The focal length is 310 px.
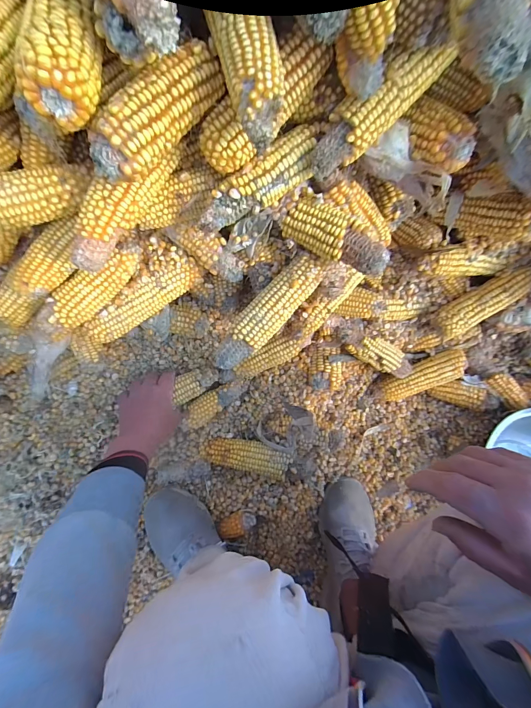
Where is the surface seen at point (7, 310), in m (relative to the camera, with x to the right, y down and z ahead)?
(-0.339, -0.057, 0.413)

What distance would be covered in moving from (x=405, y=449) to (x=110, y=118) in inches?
24.01

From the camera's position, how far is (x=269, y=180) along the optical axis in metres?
0.32

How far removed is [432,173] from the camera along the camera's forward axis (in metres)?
0.35

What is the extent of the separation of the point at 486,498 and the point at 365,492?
1.273 ft

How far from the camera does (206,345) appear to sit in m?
0.55

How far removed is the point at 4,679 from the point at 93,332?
331mm

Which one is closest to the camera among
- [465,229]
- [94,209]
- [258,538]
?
[94,209]

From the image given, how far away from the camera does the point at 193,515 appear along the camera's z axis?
19.69 inches

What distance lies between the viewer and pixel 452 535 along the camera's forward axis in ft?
0.74

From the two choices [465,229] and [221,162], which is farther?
[465,229]

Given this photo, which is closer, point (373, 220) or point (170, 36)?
point (170, 36)

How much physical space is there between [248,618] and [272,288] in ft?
1.03

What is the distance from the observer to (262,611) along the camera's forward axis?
18.2 centimetres

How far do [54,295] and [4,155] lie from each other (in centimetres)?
14.4

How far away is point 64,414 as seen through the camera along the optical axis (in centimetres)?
54.4

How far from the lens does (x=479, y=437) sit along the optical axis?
59.8 cm

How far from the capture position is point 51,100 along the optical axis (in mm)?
221

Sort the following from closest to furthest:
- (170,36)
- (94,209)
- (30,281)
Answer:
1. (170,36)
2. (94,209)
3. (30,281)

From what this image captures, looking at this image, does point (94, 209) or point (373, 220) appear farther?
point (373, 220)

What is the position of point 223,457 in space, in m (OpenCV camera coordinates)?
(-0.069, 0.172, 0.521)

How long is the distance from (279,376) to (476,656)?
391 millimetres

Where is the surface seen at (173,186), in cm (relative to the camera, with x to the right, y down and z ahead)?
(-10.1, -18.4, 34.5)
